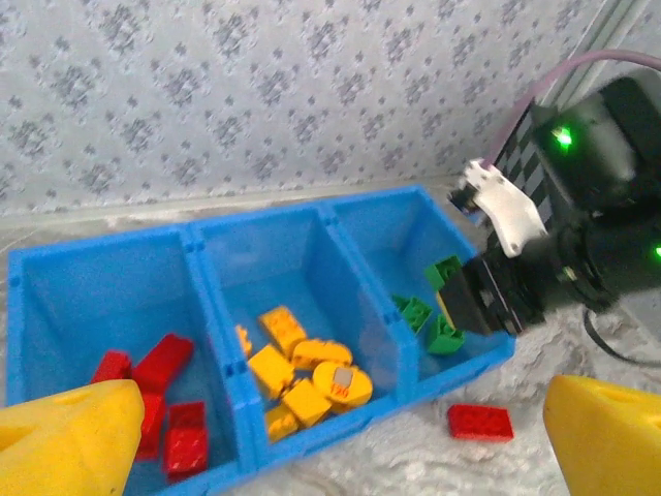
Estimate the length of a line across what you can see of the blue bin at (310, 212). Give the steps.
Real span ≈ 24.5 cm
Edge pixels: (235, 214), (276, 463)
Span in the image = sqrt((276 - 235)^2 + (463 - 214)^2) = 252 px
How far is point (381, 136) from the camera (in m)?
0.676
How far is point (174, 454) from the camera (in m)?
0.332
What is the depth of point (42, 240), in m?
0.499
